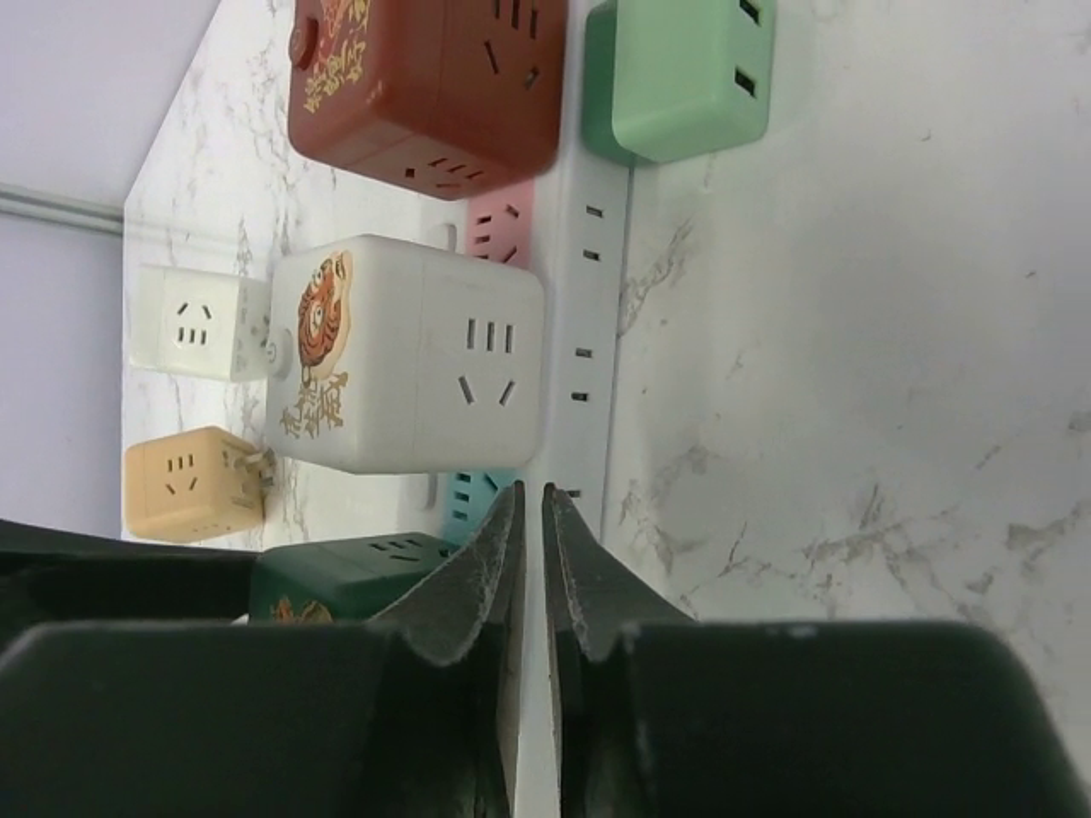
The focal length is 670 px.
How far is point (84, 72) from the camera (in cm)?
62.3
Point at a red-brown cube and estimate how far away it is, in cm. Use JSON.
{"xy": [427, 87], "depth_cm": 15.5}
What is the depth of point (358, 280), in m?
0.151
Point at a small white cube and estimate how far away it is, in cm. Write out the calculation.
Location: (196, 324)
Endpoints: (194, 375), (208, 272)
Span in pixels = √((208 − 194)² + (375 − 272)²) = 104 px
True span ≈ 5.8 cm
Depth = focal length × true span / span in pixels = 670 × 5.8 / 104 = 37.4 cm
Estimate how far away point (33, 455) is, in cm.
76.4
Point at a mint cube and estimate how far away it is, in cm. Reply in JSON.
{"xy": [682, 69], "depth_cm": 16.0}
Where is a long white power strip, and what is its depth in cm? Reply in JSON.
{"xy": [599, 290], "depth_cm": 19.9}
